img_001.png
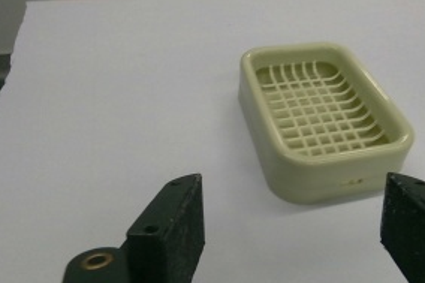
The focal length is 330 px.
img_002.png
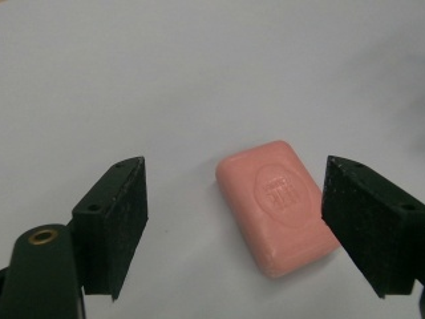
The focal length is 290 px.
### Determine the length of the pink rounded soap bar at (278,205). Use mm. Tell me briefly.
The estimate for the length of the pink rounded soap bar at (278,205) is 75 millimetres.

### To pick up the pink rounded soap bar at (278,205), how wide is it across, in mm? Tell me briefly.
The estimated width of the pink rounded soap bar at (278,205) is 53 millimetres.

